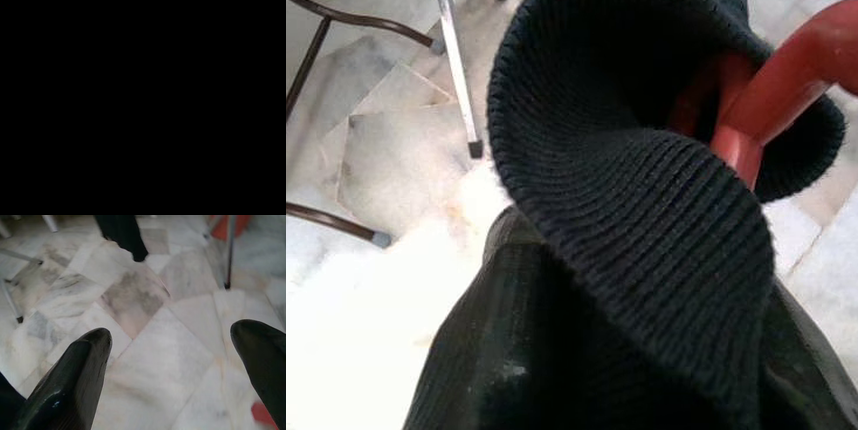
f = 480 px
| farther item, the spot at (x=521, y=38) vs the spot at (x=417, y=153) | The spot at (x=417, y=153). |
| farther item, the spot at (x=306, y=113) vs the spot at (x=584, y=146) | The spot at (x=306, y=113). |
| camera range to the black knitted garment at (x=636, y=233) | 2.3 inches. |
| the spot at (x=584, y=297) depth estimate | 2.4 inches. |
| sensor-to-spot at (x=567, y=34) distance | 2.6 inches. |
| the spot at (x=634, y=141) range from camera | 2.5 inches. |
